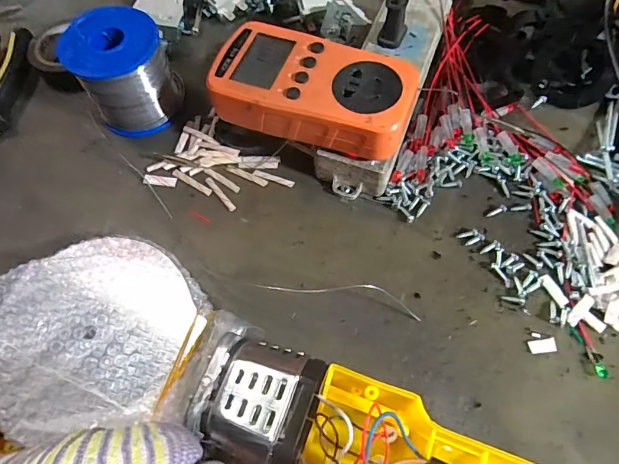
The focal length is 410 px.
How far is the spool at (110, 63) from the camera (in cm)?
30.4
